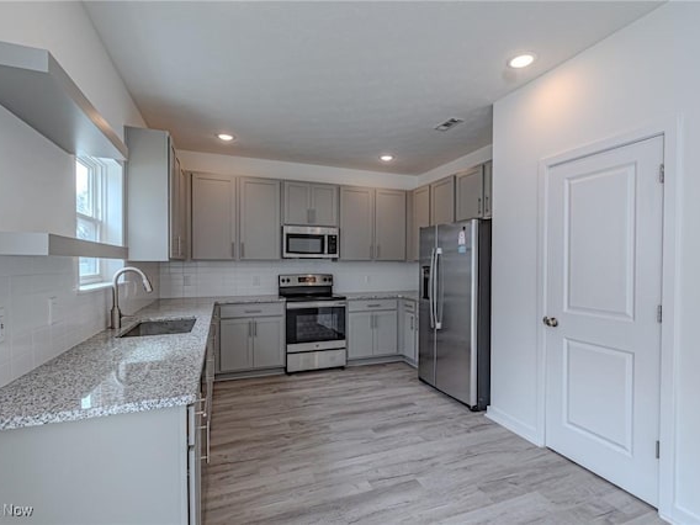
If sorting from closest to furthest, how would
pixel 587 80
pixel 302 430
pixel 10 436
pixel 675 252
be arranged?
pixel 10 436 < pixel 675 252 < pixel 587 80 < pixel 302 430

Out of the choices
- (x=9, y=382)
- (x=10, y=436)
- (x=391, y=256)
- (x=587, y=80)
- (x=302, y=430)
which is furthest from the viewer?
(x=391, y=256)

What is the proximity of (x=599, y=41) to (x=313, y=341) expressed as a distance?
3625 mm

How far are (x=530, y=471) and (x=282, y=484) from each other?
1.52m

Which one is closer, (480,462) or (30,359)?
(30,359)

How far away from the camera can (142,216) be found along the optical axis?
2702 millimetres

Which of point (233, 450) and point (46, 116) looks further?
point (233, 450)

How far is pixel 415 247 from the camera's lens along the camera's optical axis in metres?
4.95

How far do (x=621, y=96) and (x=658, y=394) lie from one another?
5.32 ft

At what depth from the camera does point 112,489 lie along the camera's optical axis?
3.87 feet

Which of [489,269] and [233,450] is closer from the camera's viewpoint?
[233,450]

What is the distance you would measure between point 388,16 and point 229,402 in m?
3.24

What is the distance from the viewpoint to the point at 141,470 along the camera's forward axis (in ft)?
3.95

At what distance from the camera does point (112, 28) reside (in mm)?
1997

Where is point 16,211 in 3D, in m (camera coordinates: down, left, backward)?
(-0.19, 1.25, -1.39)

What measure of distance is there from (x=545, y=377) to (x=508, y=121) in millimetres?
1917

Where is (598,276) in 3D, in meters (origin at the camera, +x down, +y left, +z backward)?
(0.08, -1.48, -2.12)

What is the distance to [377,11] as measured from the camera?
6.05 ft

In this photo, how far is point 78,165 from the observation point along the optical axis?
2.21 metres

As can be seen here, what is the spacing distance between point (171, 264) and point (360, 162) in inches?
102

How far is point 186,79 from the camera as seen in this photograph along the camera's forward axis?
8.37 feet

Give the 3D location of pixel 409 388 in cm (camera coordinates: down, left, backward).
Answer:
(129, -61, -370)

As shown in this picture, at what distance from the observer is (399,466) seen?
231cm
